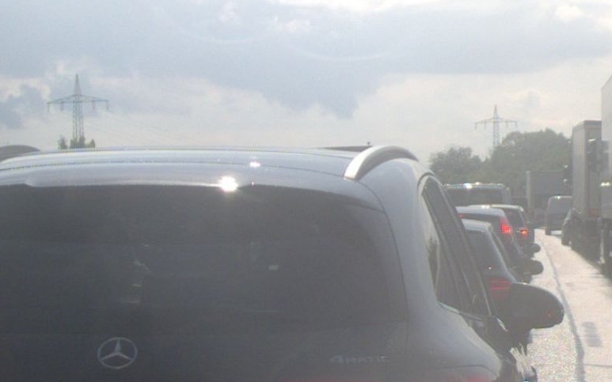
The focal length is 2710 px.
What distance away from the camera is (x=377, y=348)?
5955 mm

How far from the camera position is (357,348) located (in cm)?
596

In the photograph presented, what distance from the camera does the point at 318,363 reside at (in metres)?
5.98

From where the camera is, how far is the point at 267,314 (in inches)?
270
